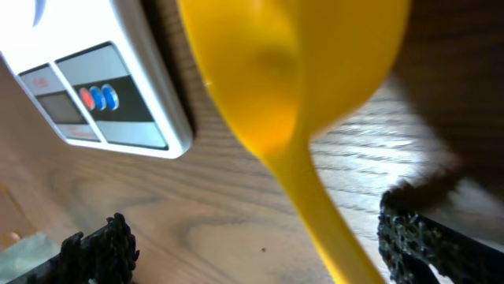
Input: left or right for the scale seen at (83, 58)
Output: left
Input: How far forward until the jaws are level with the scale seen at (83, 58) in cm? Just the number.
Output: 5.7
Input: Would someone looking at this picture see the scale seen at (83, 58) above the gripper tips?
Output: yes
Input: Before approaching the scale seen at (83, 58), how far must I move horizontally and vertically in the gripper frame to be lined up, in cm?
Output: left 8.1 / up 5.6
